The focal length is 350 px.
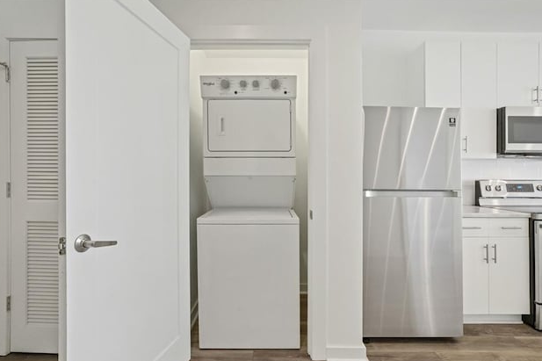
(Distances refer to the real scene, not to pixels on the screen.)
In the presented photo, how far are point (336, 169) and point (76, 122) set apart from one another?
149cm

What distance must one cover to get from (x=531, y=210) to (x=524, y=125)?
738 mm

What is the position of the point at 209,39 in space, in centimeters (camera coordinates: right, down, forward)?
(-39, -89, 221)

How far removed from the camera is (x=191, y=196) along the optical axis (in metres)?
2.89

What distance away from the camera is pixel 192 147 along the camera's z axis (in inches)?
121

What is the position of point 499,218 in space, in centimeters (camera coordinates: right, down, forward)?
(181, 30, 279)

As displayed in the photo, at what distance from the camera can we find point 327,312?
7.37ft

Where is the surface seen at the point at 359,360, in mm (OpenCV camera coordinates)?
(562, 1142, 2217)

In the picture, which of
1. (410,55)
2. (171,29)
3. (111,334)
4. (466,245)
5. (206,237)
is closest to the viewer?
(111,334)

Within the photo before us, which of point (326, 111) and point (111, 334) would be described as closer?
point (111, 334)

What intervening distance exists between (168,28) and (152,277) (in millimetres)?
1341

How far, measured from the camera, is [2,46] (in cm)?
189

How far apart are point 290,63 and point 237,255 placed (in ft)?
6.72

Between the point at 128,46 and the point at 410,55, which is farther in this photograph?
the point at 410,55

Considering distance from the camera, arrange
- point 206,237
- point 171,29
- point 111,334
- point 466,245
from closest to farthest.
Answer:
point 111,334
point 171,29
point 206,237
point 466,245

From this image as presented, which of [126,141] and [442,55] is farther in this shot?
[442,55]

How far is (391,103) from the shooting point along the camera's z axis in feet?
11.1

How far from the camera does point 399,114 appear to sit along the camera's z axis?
2.48 meters

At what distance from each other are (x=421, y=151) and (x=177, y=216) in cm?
172

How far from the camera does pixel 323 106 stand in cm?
223

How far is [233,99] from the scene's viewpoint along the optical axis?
2.67m

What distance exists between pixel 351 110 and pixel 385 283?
48.4 inches

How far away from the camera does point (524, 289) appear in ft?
9.11
